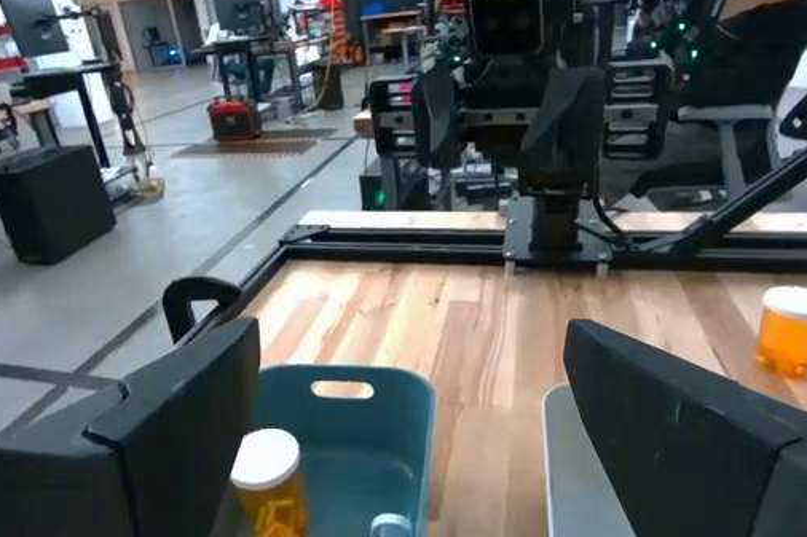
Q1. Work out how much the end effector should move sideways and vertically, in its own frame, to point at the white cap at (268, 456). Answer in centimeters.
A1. 7.7 centimeters left and 16.9 centimeters down

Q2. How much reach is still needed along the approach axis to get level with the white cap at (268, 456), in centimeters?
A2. 15.8 centimeters

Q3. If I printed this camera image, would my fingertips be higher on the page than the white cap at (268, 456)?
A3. Yes

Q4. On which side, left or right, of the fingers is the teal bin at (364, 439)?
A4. Left

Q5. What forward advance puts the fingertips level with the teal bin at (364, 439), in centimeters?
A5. 22.9 centimeters

